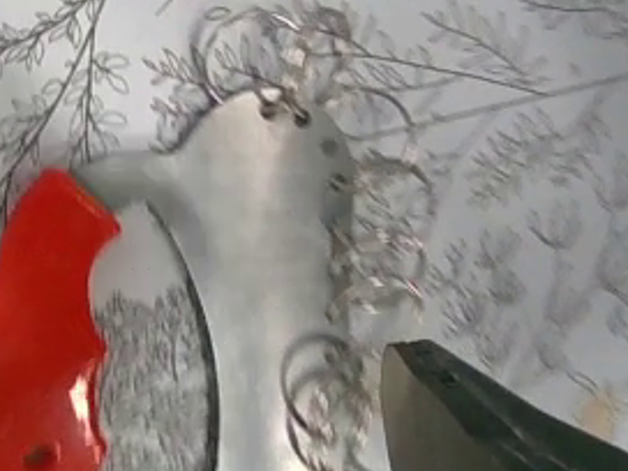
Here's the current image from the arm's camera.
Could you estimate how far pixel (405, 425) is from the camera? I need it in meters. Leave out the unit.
0.144
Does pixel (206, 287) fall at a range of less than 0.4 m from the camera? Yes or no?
Yes.
